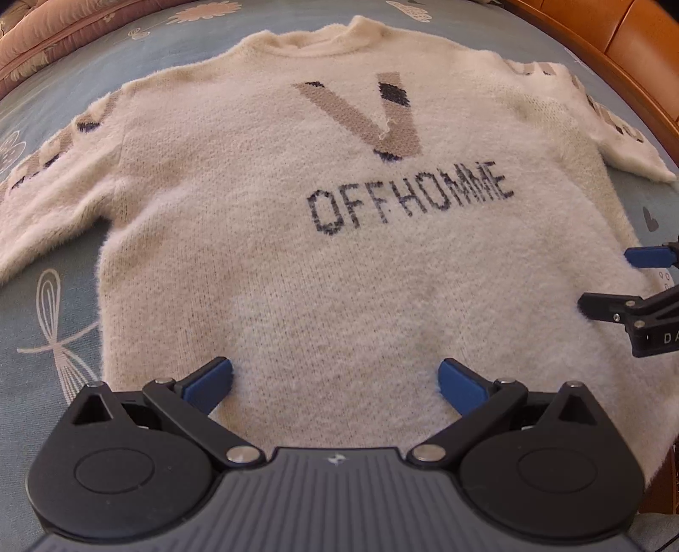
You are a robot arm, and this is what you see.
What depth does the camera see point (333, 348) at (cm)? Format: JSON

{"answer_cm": 15.1}

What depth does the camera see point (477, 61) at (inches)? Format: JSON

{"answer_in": 11.5}

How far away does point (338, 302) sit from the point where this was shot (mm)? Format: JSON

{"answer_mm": 161}

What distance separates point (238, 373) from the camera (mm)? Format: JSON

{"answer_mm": 142}

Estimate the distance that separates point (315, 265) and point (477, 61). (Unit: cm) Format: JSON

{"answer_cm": 35.0}

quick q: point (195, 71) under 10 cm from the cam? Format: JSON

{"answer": false}

